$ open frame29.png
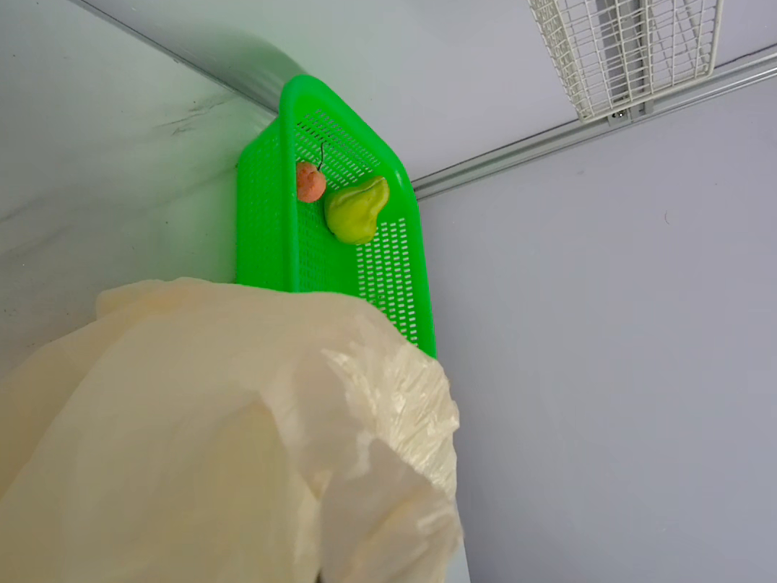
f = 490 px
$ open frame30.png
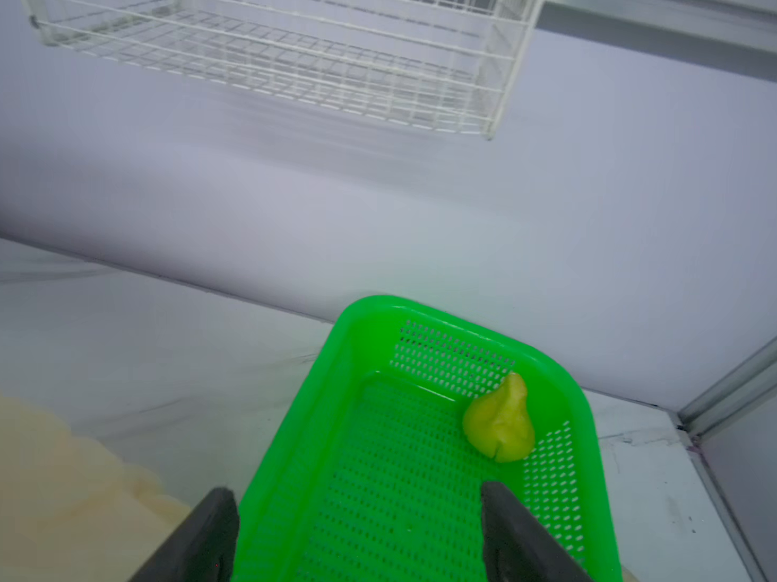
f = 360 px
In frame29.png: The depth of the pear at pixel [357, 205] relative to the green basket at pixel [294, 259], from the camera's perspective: farther.
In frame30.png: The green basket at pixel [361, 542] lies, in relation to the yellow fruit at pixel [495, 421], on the left side of it in the image.
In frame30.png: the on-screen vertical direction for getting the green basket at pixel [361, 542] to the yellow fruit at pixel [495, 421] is up
